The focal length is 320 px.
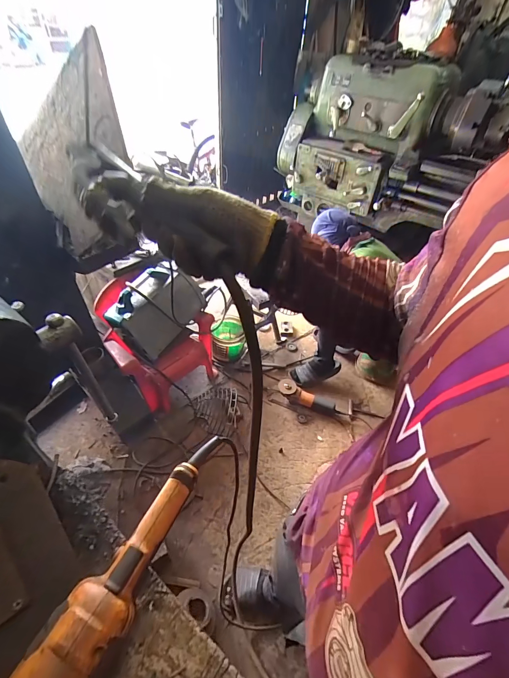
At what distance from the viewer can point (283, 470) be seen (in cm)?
131.7

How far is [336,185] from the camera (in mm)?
1962

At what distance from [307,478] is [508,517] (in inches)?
49.40

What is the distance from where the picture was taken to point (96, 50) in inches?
28.56

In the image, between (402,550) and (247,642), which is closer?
(402,550)

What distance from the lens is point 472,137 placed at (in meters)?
1.495

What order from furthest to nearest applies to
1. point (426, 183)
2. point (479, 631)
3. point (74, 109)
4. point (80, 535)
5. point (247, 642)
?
point (426, 183) > point (247, 642) > point (74, 109) > point (80, 535) > point (479, 631)

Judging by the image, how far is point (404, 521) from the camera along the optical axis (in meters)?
0.211

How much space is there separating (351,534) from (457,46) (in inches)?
111.11

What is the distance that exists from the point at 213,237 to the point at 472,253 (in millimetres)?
225

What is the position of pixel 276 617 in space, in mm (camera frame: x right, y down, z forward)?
(66, 843, 971)

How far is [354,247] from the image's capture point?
4.271ft

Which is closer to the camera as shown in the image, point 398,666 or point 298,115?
point 398,666

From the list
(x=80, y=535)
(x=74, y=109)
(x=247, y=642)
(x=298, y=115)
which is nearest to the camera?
(x=80, y=535)

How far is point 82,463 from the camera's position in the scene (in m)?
1.275

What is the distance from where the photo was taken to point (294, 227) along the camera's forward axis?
34.1 cm

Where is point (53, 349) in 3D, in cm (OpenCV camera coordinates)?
(-26.0, 1.3, 41.6)

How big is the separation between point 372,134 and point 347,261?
180.7 cm

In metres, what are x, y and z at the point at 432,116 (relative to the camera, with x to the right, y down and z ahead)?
(0.877, -1.096, 1.580)

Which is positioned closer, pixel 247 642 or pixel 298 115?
pixel 247 642

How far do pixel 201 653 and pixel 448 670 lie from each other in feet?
0.739

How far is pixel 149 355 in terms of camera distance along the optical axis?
1329 millimetres

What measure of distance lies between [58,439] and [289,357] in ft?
3.770
